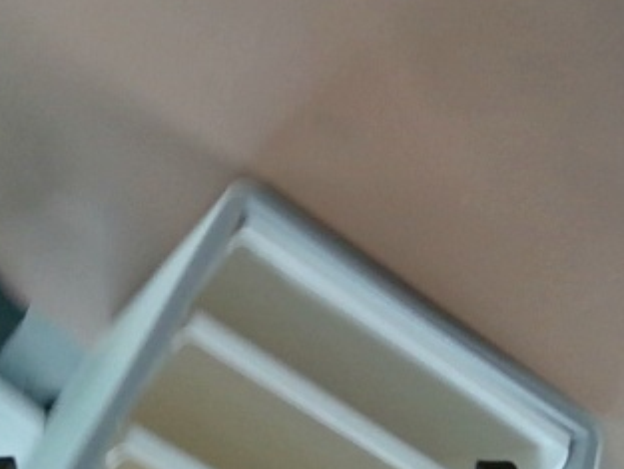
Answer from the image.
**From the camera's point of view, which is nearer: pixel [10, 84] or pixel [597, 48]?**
Going with pixel [597, 48].

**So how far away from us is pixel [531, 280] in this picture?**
It's about 16.1 in away.

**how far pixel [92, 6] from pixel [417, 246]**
Roughly 8.4 in.

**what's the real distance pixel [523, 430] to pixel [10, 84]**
About 15.2 in.

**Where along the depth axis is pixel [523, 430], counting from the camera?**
Depth: 19.4 in.

